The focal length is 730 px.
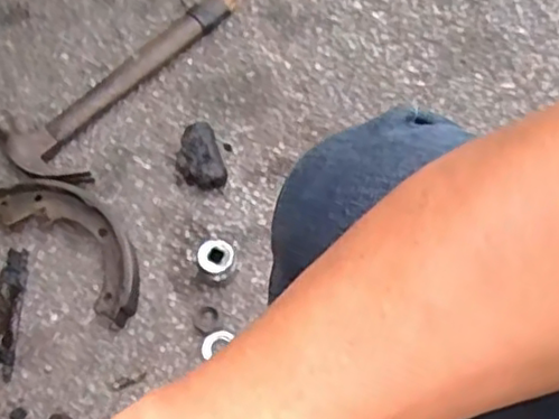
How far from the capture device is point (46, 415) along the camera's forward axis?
2.303ft

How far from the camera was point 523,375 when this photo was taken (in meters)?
0.231

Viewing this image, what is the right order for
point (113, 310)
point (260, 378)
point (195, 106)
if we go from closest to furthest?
point (260, 378), point (113, 310), point (195, 106)

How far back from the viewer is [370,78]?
848 mm

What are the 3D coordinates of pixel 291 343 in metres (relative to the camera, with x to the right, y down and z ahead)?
(0.004, 0.042, 0.231)

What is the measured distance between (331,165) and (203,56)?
0.577 meters

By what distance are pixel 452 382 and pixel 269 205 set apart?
568 millimetres

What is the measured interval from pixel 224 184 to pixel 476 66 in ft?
1.063

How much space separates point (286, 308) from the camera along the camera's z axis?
9.49 inches

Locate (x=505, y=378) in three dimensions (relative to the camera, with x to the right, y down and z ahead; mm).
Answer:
(70, 52, 230)

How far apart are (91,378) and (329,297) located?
0.540 meters

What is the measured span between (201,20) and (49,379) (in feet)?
1.417

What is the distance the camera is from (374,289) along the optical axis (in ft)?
0.762

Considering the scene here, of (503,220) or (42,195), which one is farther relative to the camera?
(42,195)

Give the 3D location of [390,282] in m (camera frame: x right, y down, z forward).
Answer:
(0.035, 0.023, 0.231)

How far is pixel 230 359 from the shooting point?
0.234m

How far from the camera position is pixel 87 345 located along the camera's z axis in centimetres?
73.0

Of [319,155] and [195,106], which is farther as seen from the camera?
[195,106]

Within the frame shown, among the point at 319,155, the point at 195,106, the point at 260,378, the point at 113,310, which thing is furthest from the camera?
the point at 195,106

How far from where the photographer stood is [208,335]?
2.388 ft

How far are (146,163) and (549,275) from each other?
2.048 feet

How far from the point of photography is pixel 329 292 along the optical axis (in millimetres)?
238

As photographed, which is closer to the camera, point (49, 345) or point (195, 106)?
point (49, 345)
